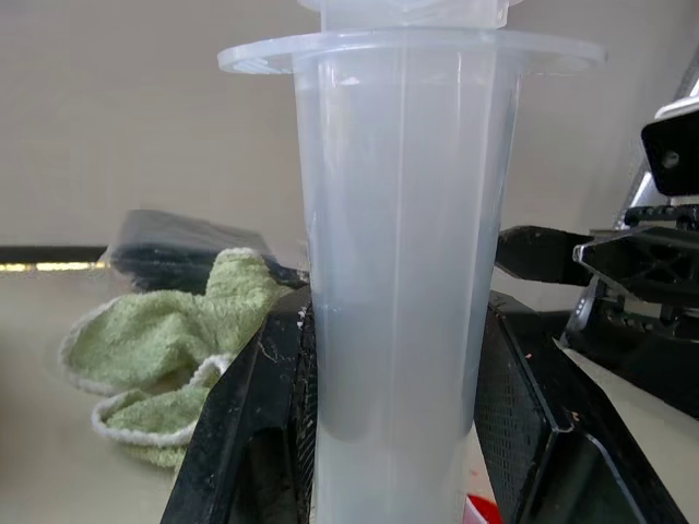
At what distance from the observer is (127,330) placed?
378 millimetres

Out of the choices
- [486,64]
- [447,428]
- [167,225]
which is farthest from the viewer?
[167,225]

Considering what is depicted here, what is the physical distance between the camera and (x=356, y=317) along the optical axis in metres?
0.076

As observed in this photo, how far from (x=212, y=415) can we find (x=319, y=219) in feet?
0.114

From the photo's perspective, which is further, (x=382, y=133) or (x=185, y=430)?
(x=185, y=430)

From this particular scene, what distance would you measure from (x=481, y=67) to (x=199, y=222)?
547 millimetres

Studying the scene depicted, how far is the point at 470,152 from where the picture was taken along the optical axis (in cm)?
6.6

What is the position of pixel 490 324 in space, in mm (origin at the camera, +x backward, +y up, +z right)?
(-79, -11, 26)

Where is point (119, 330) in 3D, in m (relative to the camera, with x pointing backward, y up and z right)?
(-0.377, -0.058, -0.203)

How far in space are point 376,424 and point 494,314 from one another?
0.031 metres

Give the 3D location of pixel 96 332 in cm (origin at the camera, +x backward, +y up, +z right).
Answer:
(-37.6, -6.0, -22.3)

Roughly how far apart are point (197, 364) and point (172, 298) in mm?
65

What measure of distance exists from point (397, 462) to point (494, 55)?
0.075 m

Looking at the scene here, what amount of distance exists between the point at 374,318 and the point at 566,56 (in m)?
0.051

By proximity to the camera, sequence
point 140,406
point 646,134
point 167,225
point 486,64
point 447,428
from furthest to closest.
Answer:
point 167,225 → point 140,406 → point 646,134 → point 447,428 → point 486,64

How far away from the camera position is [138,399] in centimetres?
31.5

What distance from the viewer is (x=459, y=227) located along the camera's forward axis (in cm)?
7.0

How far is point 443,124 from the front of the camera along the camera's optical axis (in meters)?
0.064

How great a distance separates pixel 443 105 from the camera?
64 millimetres

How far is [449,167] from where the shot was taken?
0.066 m

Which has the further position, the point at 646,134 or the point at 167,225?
the point at 167,225

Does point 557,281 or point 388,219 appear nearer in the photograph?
point 388,219

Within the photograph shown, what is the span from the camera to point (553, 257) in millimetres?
217
